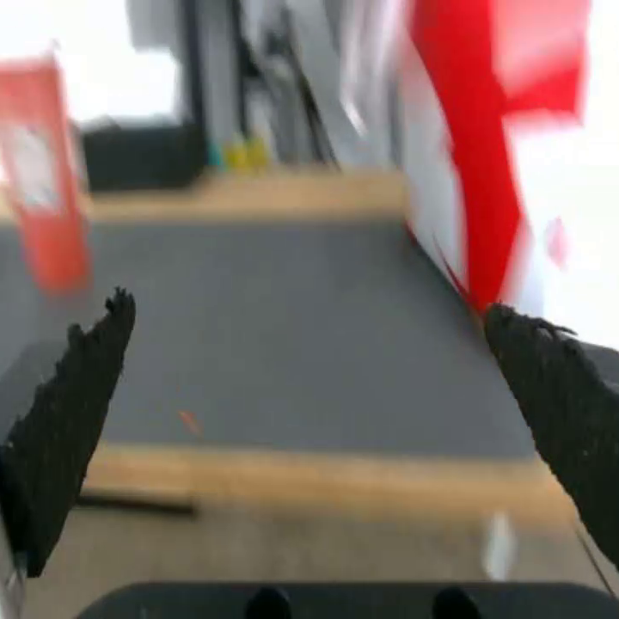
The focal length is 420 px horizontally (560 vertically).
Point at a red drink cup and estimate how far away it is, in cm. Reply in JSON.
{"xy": [36, 166], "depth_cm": 39.9}
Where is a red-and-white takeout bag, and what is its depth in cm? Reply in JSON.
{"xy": [495, 145], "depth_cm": 27.6}
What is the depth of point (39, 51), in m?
0.37
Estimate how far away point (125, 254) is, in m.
0.52
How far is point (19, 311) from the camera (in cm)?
41.3
